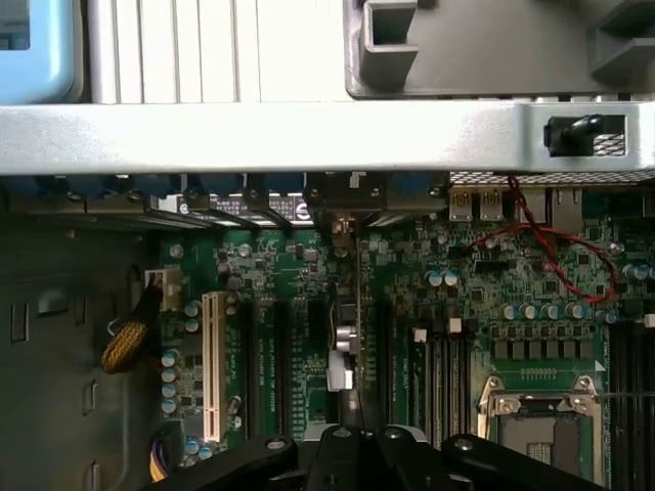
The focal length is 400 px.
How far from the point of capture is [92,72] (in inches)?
10.46

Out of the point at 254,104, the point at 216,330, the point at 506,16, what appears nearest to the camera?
the point at 254,104

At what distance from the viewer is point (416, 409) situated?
24.5 centimetres

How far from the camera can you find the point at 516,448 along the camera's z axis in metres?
0.245

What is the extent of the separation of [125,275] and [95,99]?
0.432 ft

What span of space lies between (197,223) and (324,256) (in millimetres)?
79

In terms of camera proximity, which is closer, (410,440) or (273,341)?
(410,440)

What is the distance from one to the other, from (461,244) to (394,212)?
4.61 inches

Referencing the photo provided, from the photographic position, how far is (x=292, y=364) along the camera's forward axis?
24.7 centimetres

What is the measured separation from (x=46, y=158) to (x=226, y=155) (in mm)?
43

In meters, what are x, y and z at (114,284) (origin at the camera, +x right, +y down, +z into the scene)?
(-0.111, 0.018, 0.209)

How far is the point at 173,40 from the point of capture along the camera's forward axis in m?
0.267

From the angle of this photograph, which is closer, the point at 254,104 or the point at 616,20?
the point at 254,104

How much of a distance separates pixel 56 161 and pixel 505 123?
0.352 ft

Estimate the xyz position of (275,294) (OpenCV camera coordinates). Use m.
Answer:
(-0.031, 0.027, 0.247)

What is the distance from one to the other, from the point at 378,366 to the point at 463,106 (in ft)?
0.601

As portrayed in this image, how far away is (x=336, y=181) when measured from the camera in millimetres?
135

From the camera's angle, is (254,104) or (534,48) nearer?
(254,104)

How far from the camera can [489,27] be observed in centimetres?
25.7

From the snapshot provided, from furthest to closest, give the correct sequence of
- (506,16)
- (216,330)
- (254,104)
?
(506,16)
(216,330)
(254,104)

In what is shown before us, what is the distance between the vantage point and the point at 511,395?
242mm

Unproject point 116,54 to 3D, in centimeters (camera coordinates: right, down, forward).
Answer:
(-14.1, -13.1, 26.6)

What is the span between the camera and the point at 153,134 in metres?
0.095
